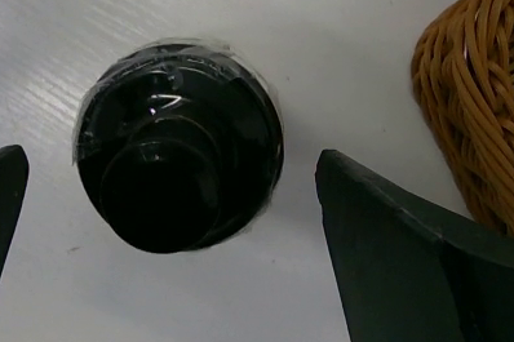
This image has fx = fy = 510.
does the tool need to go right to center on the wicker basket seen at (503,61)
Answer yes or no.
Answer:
yes
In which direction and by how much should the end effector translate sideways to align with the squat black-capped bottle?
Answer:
0.3 cm right to line up with the squat black-capped bottle.
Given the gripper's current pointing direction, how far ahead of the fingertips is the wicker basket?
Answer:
Close to 3.8 cm.
